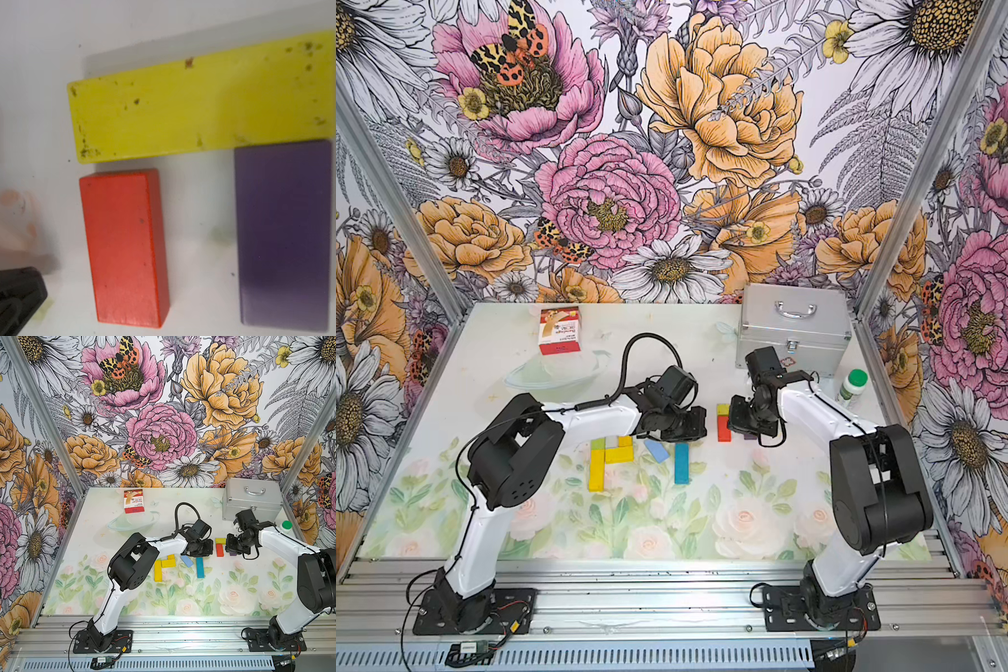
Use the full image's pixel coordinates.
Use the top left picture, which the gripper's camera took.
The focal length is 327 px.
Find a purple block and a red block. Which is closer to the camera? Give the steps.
Purple block: pixel (284, 234), depth ≈ 10.9 cm
Red block: pixel (125, 246), depth ≈ 13.1 cm
Compare the depths: 10.9 < 13.1
Closer to the camera: purple block
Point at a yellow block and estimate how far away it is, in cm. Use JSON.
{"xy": [202, 96], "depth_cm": 10.9}
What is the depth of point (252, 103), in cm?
10.5
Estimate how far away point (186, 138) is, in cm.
11.4
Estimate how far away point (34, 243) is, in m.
0.17
